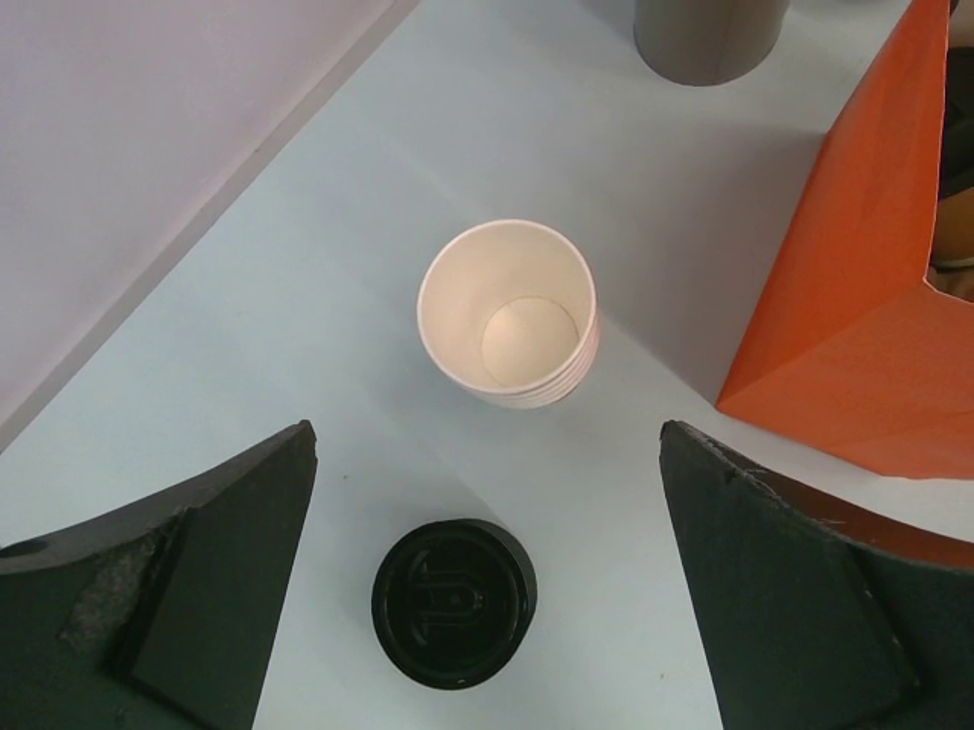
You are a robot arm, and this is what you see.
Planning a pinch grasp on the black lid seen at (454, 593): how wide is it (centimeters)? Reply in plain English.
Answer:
Edge to edge, the black lid seen at (454, 593) spans 9.2 cm.
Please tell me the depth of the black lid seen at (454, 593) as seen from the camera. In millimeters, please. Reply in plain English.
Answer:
The black lid seen at (454, 593) has a depth from the camera of 343 mm.
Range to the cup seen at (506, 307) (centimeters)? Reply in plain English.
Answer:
The distance from the camera to the cup seen at (506, 307) is 37.7 cm.
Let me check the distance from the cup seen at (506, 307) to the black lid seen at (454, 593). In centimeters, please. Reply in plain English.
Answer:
The cup seen at (506, 307) and the black lid seen at (454, 593) are 17.5 cm apart.
